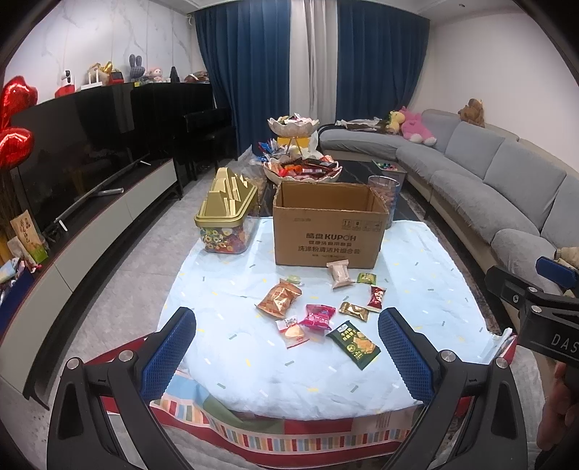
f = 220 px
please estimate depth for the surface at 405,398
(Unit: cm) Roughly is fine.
25 centimeters
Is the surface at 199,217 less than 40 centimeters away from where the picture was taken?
No
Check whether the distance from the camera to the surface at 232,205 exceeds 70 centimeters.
No
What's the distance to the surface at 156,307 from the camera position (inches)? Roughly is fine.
35 inches
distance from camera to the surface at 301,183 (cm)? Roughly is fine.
54 centimeters
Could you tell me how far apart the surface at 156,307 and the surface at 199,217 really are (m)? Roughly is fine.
0.67 meters
